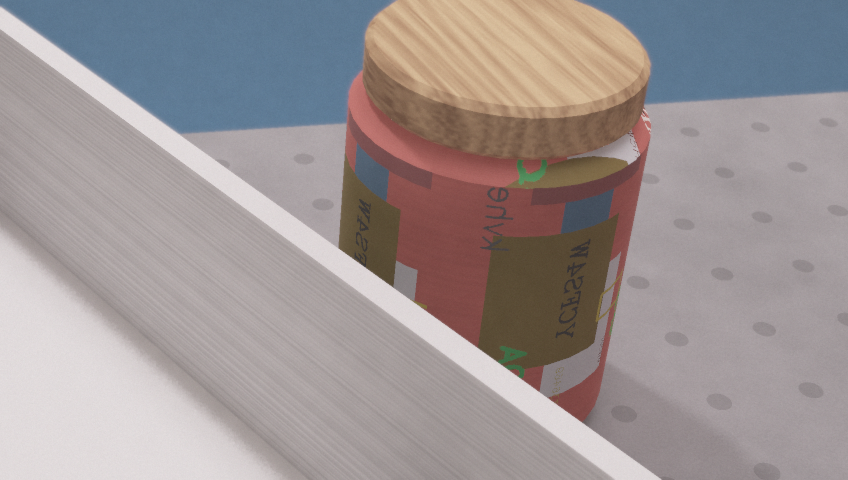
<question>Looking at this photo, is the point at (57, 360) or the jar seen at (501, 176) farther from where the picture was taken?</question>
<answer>The point at (57, 360) sits farther back.</answer>
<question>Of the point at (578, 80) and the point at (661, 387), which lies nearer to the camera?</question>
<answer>The point at (578, 80) is nearer the lens.</answer>
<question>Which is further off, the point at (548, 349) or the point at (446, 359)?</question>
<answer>The point at (548, 349), it's more distant.</answer>
